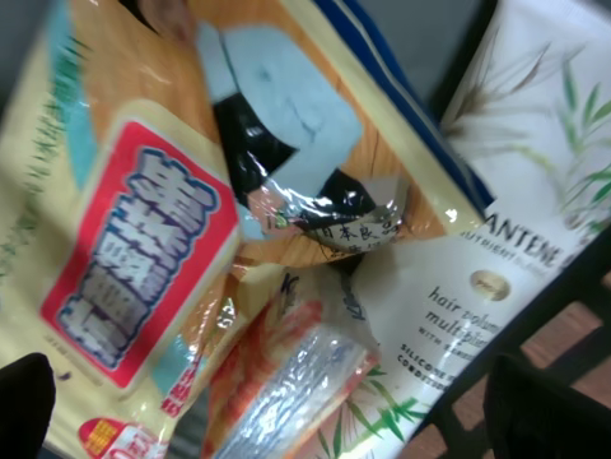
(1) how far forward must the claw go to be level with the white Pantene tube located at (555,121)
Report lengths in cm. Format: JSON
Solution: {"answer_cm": 5.4}
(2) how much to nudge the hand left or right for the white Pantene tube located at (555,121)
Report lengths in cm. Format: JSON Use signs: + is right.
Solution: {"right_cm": 8.9}
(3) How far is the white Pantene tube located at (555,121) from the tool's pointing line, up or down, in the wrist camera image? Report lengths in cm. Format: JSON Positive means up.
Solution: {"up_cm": 4.8}
